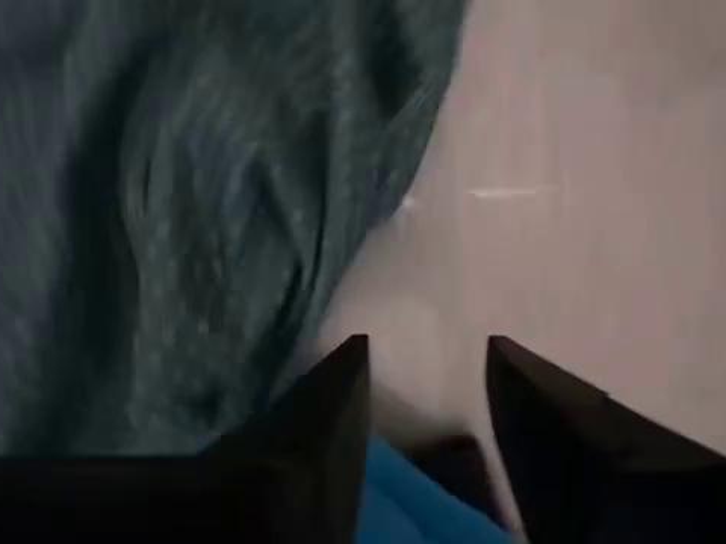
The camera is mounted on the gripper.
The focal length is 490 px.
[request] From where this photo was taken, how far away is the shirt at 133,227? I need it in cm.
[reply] about 19.2 centimeters
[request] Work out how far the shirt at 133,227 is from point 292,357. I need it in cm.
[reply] about 7.9 centimeters
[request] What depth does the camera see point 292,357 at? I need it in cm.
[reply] about 20.4 centimeters
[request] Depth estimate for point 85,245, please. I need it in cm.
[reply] about 19.4 centimeters
